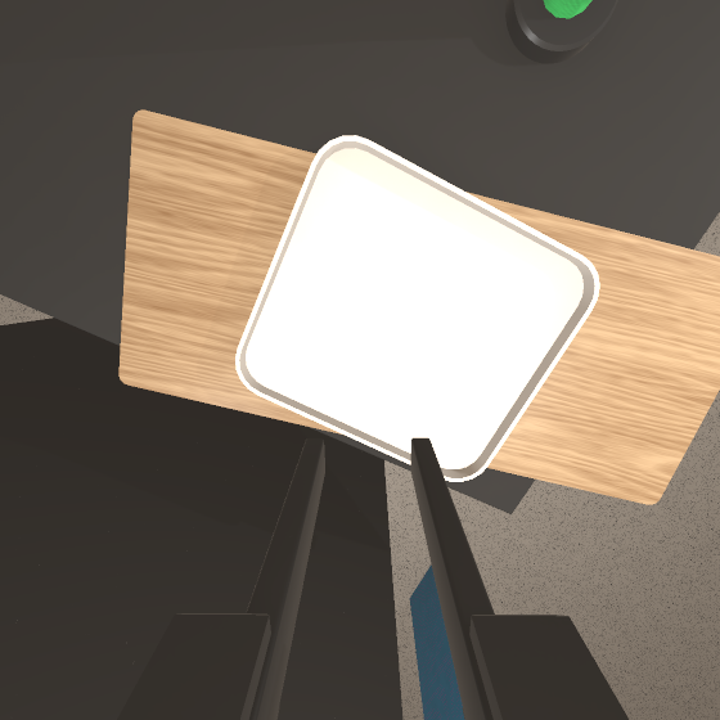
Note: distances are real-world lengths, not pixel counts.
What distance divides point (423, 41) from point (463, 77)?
4.9 centimetres

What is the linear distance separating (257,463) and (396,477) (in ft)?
2.670

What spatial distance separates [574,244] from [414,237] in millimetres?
168

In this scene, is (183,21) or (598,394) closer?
(183,21)

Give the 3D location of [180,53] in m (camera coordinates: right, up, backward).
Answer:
(-0.172, 0.294, -0.323)

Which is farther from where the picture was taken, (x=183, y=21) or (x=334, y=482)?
(x=334, y=482)

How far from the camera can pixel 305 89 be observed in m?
0.327

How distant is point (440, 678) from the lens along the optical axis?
1.226 m

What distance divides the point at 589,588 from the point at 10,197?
2322 millimetres

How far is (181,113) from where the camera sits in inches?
13.22

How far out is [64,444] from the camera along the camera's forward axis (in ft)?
2.172

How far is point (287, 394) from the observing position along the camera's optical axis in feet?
1.321

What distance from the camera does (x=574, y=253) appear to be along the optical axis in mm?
336

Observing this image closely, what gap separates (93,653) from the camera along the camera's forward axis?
0.410 m

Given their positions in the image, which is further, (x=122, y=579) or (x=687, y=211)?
(x=122, y=579)

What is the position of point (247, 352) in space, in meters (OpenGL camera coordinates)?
(-0.131, 0.008, -0.391)

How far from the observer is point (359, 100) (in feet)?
1.078
